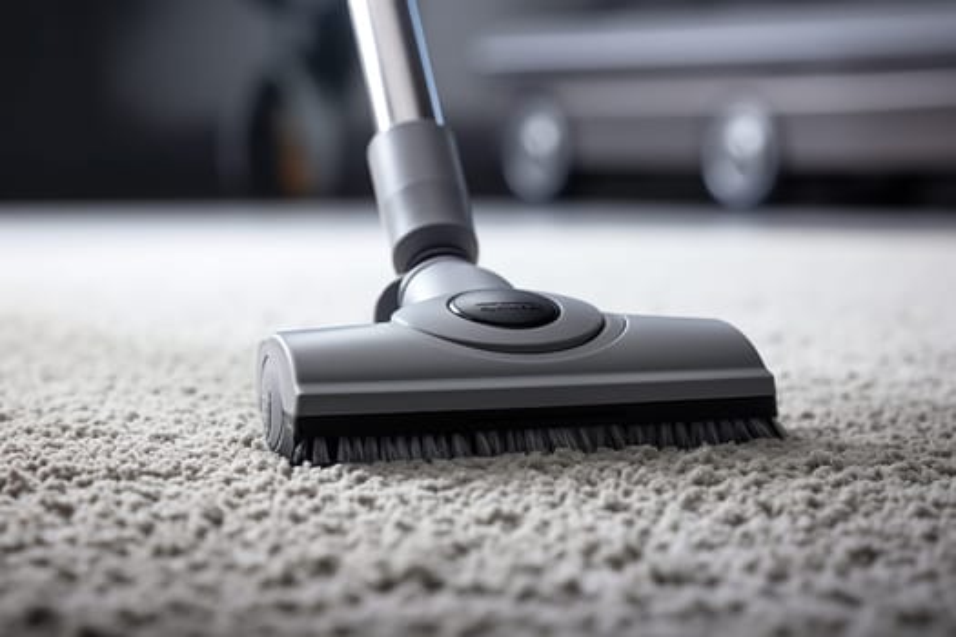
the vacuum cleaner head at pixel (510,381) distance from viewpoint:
0.927 m
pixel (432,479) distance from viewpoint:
0.893 m
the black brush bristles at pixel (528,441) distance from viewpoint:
0.939 m
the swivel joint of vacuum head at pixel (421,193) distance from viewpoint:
1.089 m
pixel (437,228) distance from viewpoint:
1.078 m
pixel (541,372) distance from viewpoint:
0.933 m
